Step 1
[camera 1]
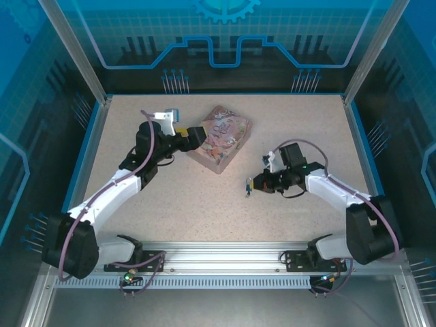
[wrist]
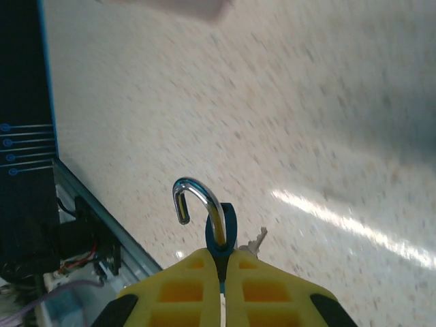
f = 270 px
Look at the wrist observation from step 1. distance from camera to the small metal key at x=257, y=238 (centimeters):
19.7
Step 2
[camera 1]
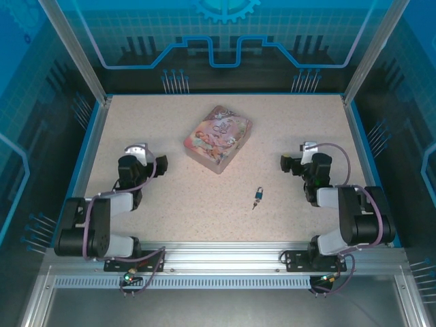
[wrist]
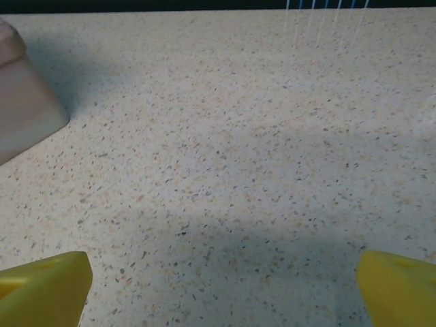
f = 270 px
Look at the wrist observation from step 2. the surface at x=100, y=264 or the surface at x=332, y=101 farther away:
surface at x=332, y=101
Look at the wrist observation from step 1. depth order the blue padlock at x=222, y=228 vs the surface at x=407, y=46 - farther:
surface at x=407, y=46
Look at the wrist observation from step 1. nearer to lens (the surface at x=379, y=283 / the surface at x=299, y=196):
surface at x=379, y=283
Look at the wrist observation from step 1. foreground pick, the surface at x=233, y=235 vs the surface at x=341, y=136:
surface at x=233, y=235
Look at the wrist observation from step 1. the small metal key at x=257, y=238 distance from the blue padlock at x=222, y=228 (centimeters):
11.7
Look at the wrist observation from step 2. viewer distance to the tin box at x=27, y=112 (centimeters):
21.9
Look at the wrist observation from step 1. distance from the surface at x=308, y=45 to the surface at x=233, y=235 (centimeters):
11.5
